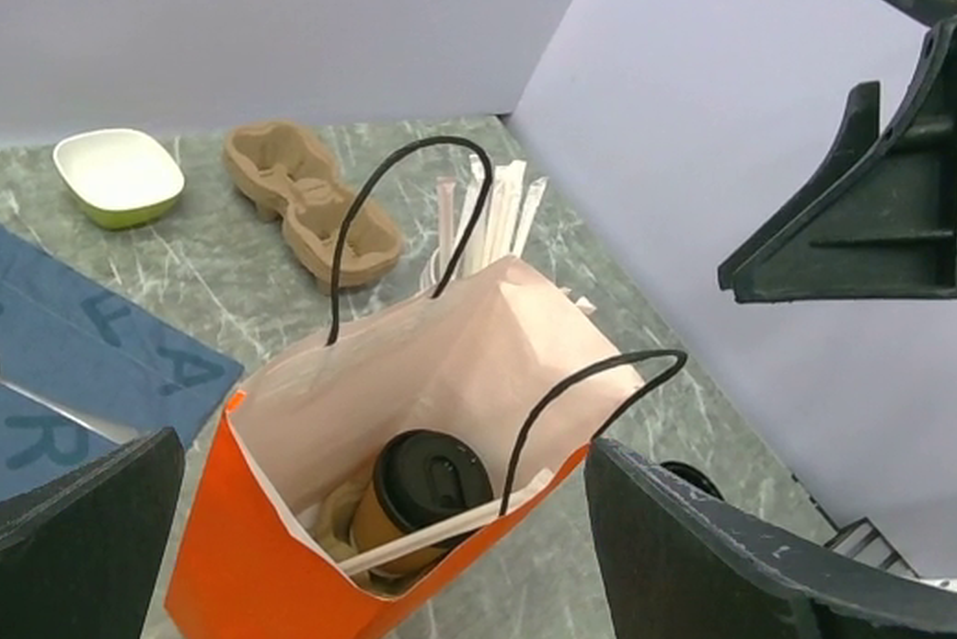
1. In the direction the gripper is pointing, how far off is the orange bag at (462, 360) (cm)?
Approximately 24 centimetres.
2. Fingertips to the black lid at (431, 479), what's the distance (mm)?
Approximately 341 millimetres.
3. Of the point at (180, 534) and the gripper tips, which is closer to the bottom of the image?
The point at (180, 534).
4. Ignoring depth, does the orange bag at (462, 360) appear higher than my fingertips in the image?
Yes.
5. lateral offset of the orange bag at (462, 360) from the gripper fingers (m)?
Right by 0.04 metres.
